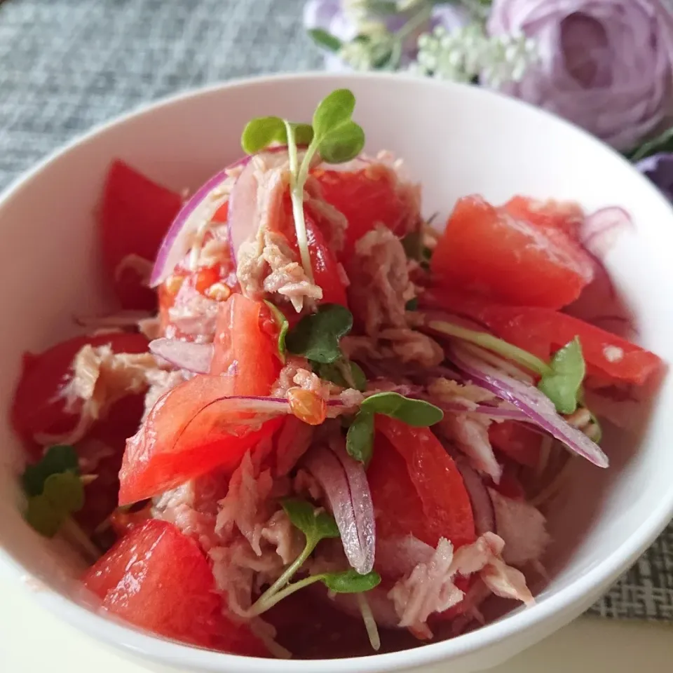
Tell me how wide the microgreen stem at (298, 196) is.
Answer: roughly 2 millimeters
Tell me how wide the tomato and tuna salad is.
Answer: roughly 110 millimeters
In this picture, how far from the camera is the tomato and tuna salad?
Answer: roughly 196 millimeters
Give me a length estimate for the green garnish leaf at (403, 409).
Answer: roughly 14 millimeters
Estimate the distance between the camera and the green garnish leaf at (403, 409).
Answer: roughly 202 millimeters
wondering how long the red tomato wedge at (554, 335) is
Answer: roughly 46 millimeters
